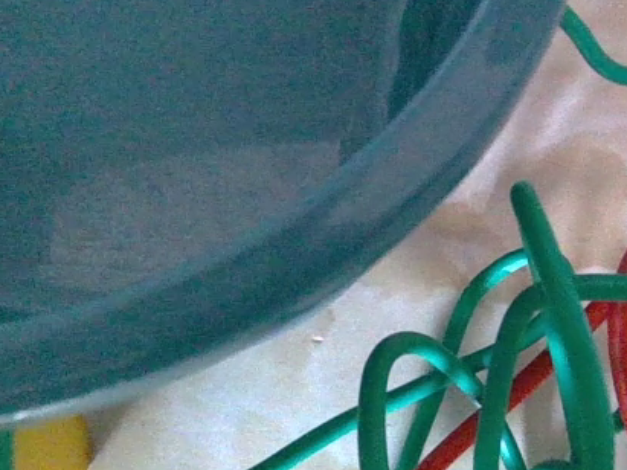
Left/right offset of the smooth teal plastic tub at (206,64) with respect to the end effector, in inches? Left by 1.3 inches
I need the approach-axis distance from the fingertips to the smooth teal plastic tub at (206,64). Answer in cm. 4.6 centimetres
